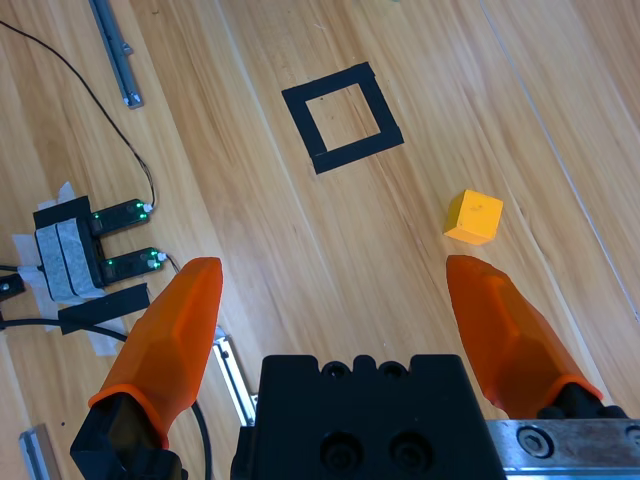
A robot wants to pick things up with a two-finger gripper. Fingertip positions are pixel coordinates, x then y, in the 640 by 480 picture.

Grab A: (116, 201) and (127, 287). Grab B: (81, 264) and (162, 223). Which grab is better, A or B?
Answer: A

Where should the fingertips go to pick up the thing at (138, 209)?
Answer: [[90, 208], [114, 292]]

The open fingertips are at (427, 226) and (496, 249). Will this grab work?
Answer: Yes

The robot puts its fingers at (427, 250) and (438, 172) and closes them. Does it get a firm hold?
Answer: No

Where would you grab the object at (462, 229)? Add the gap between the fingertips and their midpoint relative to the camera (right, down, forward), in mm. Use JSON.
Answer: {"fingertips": [[454, 187], [477, 255]], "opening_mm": 73, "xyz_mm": [150, -28, 404]}

